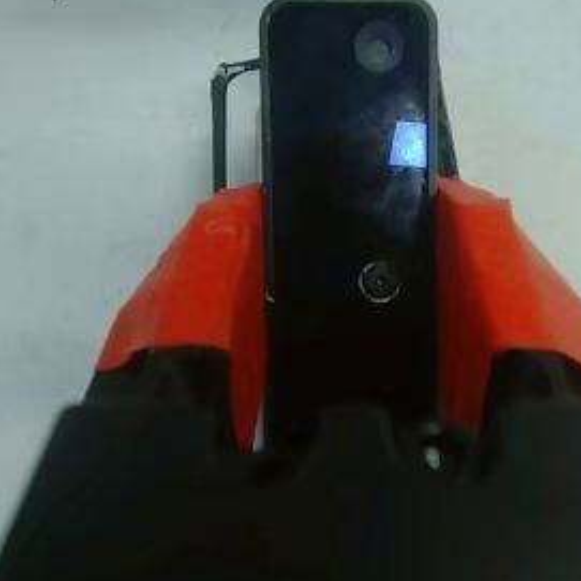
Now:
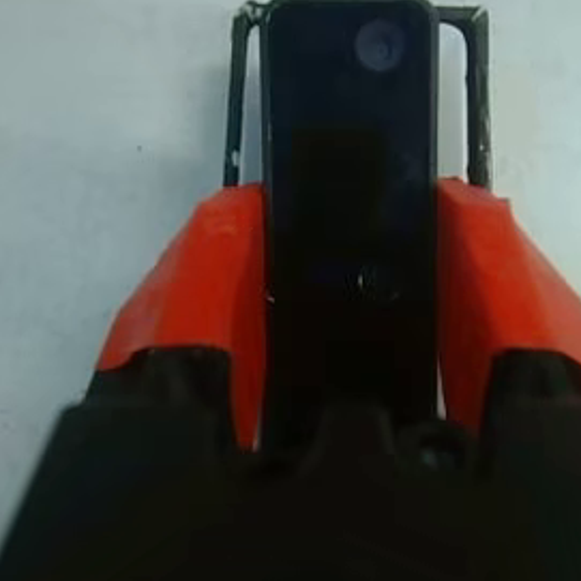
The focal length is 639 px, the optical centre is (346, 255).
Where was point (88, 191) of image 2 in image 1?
[107, 261]
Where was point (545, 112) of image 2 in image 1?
[518, 116]
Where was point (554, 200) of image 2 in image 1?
[541, 195]
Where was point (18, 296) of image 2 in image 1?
[51, 364]
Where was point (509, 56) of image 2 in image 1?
[474, 75]
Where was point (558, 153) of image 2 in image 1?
[537, 151]
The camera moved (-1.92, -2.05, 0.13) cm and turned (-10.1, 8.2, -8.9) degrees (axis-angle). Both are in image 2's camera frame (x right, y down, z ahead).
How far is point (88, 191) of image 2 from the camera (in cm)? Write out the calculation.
In image 1: (107, 261)
Lens distortion: small
Corrected for the turn = (107, 261) rotated by (10.1, -8.2, 8.9) degrees = (1, 96)
Shift in y = 96 - 191 = -95 px
Pixels from centre = 96 - 255 = -159 px
Depth = (focal length * move down - pixels from centre * move ahead) / shift = (639 * (-2.05) - (-159) * 0.13) / (-95) = (-1309.95 - (-20.67)) / (-95) = -1289.28 / (-95) = 13.6 cm
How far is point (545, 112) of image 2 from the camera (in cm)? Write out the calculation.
In image 1: (518, 116)
Lens distortion: small
Corrected for the turn = (518, 116) rotated by (10.1, -8.2, 8.9) degrees = (458, 21)
Shift in y = 21 - 112 = -91 px
Pixels from centre = 21 - 255 = -234 px
Depth = (focal length * move down - pixels from centre * move ahead) / shift = (639 * (-2.05) - (-234) * 0.13) / (-91) = (-1309.95 - (-30.42)) / (-91) = -1279.53 / (-91) = 14.1 cm
